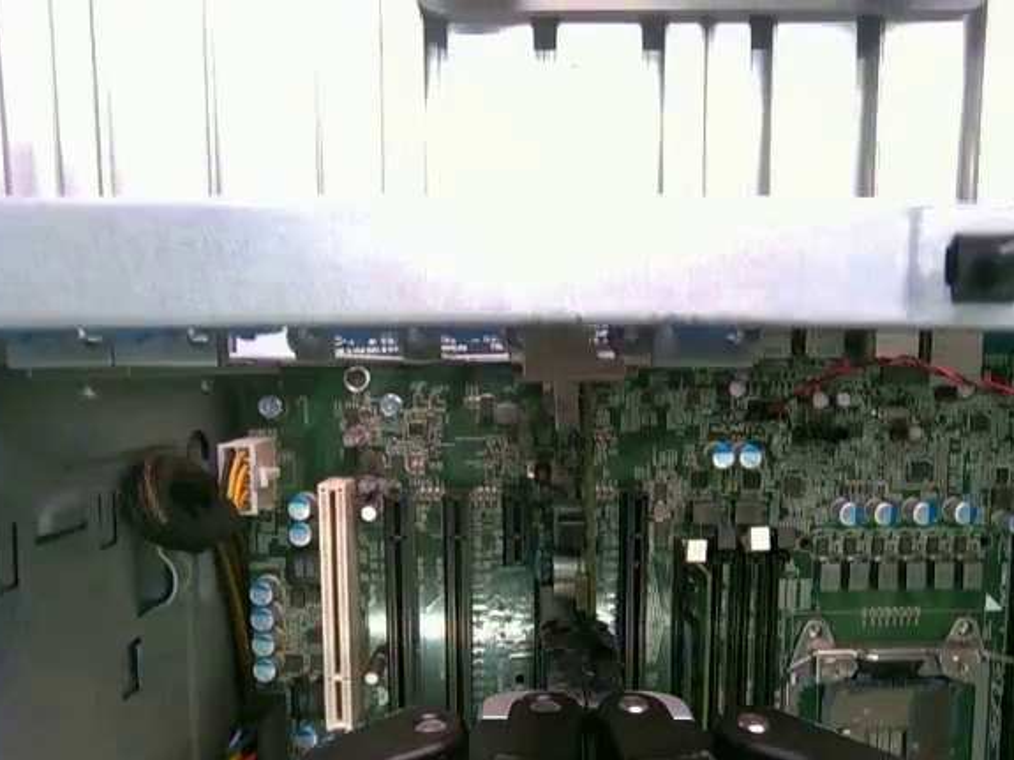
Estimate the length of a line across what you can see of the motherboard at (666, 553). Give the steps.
True size ≈ 27.3 cm
Opposite edges: (251, 544), (1011, 561)
Apparent size = √((1011 − 251)² + (561 − 544)²) = 760 px
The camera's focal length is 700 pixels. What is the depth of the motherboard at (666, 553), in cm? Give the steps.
Distance = focal length × true size ÷ apparent size = 700 × 27.3 ÷ 760 = 25.1 cm
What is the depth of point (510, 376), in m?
0.24
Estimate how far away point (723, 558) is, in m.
0.24
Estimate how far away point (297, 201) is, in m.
0.09
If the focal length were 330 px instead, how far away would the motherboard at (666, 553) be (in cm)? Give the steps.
Distance = focal length × true size ÷ apparent size = 330 × 27.3 ÷ 760 = 11.9 cm
